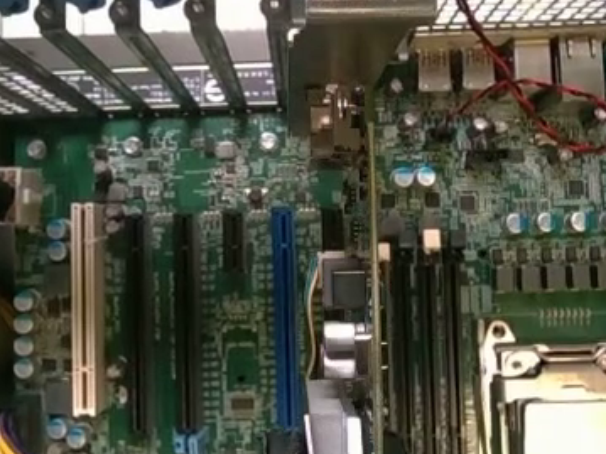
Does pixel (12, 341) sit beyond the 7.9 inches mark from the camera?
yep

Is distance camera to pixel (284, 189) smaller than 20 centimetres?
nope

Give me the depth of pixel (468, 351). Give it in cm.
28.0

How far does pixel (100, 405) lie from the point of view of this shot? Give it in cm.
27.0

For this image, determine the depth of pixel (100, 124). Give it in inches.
11.2

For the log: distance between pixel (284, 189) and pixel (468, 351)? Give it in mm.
102

